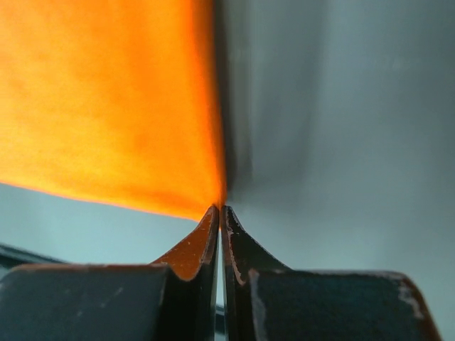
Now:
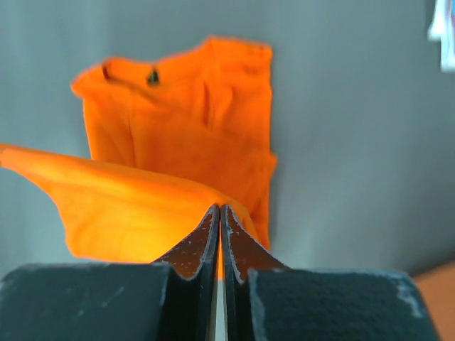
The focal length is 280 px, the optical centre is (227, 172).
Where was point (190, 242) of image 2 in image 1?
on the gripper
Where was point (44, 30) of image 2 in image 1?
out of view
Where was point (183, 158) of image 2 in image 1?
out of view
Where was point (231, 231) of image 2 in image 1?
on the gripper
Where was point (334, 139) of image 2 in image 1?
out of view
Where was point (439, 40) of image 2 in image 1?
out of view
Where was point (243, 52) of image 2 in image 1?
out of view
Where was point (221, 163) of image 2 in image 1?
out of view
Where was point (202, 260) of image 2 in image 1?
on the gripper
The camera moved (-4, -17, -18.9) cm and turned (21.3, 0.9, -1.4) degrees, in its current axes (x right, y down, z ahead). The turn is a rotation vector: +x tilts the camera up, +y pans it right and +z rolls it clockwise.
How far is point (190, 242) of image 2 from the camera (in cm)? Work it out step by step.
In image 1: it moves with the camera, so can't triangulate
Estimated depth ≈ 9.4 cm
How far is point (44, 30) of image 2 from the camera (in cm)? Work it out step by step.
In image 1: out of view, so can't triangulate
Estimated depth ≈ 33.8 cm
